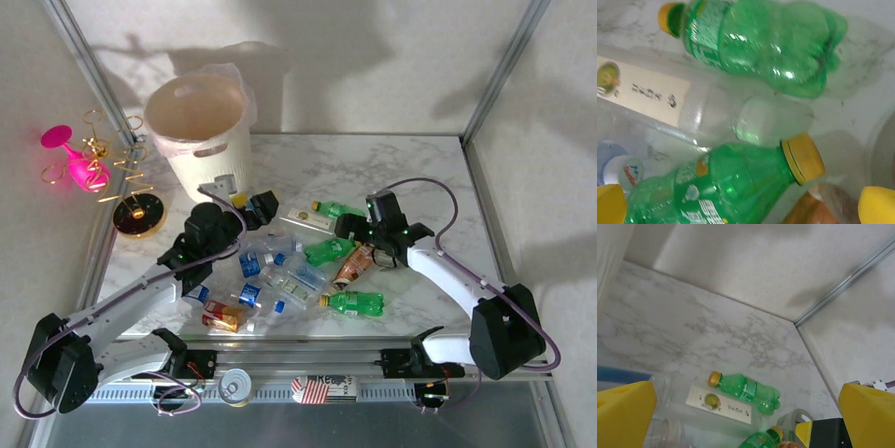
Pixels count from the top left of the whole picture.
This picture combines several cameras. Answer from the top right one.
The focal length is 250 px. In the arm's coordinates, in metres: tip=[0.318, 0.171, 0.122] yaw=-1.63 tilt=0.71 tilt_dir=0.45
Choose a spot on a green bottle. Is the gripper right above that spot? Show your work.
Green bottle: pixel (729, 191)
Going straight down, the gripper lands at: (783, 178)
Error right in the image ≈ -0.030 m
Error up in the image ≈ -0.008 m
Image right, in the arm's axes = (cos(yaw), sin(yaw)) = (cos(-1.63), sin(-1.63)) = (-0.059, -0.998)
Image up, in the arm's axes = (-sin(yaw), cos(yaw)) = (0.998, -0.059)
Move = error right × image right + error up × image up = -0.030 × (-0.059, -0.998) + (-0.008) × (0.998, -0.059) = (-0.006, 0.030) m
Target = tip + move = (0.318, 0.171) + (-0.006, 0.030) = (0.312, 0.201) m
Length of the move = √((-0.006)² + 0.030²) = 0.031 m
Lined up (within 0.02 m)? 0.031 ≥ 0.02, so no
